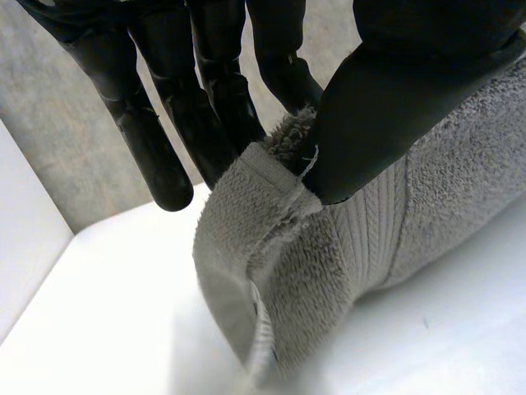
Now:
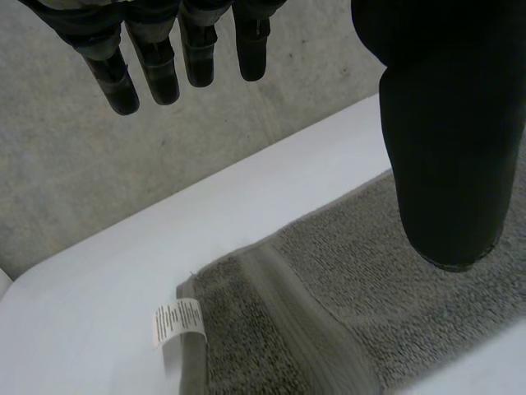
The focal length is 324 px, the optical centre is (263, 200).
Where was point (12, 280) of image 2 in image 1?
[74, 234]
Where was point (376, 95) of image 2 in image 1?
hidden
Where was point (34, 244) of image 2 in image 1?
[95, 204]
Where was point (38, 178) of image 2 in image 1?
[106, 145]
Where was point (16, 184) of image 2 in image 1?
[87, 148]
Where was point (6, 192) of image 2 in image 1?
[79, 154]
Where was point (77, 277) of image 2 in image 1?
[134, 238]
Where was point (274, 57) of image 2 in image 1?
[335, 53]
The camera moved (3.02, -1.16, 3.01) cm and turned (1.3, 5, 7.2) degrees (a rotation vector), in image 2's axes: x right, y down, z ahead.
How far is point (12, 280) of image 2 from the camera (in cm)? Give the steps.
In image 1: (74, 234)
Lens distortion: small
Without the rotation = (74, 234) rotated by (-1.3, -5, -7.2) degrees = (40, 270)
Parallax in x = 40 - 12 = 28 px
Pixels from centre = 40 - 263 = -223 px
Depth = (focal length * move right - pixels from centre * move ahead) / parallax = (324 * 3.02 - (-223) * 3.01) / 28 = (978.48 - (-671.23)) / 28 = 1649.71 / 28 = 58.9 cm
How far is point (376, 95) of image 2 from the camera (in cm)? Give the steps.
In image 1: hidden, so can't triangulate
Depth: about 75.7 cm
